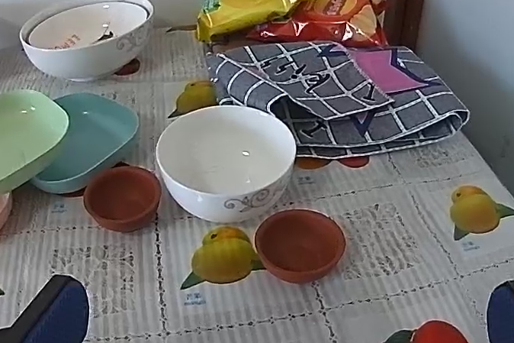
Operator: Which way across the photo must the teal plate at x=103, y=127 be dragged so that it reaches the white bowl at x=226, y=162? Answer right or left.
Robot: Right.
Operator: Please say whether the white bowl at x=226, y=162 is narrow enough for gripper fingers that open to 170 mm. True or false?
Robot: True.
